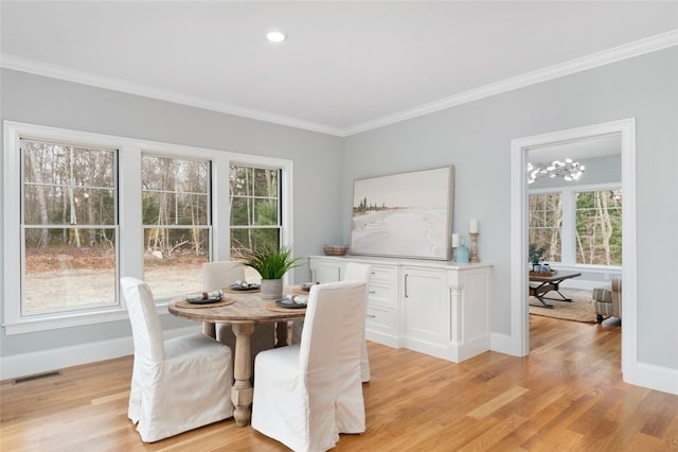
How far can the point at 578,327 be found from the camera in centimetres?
525

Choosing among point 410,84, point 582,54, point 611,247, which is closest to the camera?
point 582,54

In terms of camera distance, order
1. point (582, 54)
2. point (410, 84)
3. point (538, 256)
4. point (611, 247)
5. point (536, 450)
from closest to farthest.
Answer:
point (536, 450), point (582, 54), point (410, 84), point (538, 256), point (611, 247)

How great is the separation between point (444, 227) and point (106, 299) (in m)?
3.59

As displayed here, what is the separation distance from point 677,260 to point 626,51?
66.9 inches

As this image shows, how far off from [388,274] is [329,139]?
2341mm

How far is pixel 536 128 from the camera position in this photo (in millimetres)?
3943

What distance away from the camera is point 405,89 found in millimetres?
4266

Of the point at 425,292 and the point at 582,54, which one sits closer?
the point at 582,54

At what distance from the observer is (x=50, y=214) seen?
12.4 feet

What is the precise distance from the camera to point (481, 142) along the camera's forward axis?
4375mm

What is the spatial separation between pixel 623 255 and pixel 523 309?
3.37 ft

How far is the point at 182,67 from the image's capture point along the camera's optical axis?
3643mm

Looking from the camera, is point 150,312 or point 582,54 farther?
point 582,54

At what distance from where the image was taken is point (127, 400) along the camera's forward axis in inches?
120

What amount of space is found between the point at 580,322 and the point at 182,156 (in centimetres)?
547

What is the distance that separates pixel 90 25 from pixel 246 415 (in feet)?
9.46

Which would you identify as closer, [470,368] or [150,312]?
[150,312]

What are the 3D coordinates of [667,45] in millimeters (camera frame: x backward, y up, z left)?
(-3146, 1381, -2515)

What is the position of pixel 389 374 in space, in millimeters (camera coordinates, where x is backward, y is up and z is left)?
(-3602, -1294, -440)

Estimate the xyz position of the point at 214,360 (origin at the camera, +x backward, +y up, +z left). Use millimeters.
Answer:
(-2674, -871, 809)

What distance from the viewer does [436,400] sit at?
120 inches

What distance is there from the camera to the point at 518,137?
4066mm
